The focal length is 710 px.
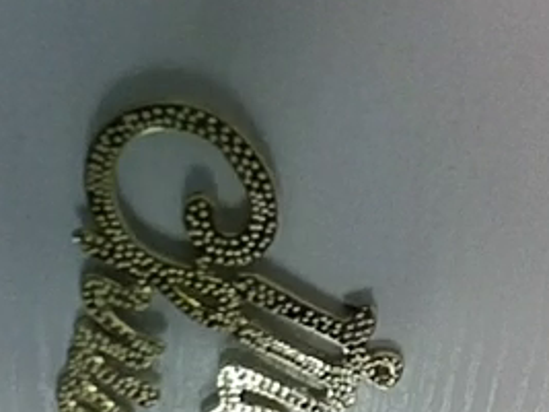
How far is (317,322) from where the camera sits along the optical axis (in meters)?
0.118

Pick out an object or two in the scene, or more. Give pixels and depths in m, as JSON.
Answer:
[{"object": "gold glitter script ornament", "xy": [202, 291], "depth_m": 0.118}]

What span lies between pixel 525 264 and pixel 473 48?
0.037 metres

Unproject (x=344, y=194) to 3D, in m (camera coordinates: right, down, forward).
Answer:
(0.011, -0.002, 0.112)

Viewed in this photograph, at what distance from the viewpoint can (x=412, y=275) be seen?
4.55 inches

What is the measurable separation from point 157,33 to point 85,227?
35 mm

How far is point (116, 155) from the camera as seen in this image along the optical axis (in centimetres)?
11.2

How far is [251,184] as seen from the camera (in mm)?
112

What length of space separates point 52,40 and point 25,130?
16mm

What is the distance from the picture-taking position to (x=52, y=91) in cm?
10.9

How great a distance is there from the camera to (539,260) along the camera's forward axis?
0.374 feet

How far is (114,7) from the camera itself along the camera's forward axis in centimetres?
10.5

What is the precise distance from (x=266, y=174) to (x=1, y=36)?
4.9 centimetres

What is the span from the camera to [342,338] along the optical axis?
119 millimetres

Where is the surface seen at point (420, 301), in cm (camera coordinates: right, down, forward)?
(2.5, 1.6, 11.7)
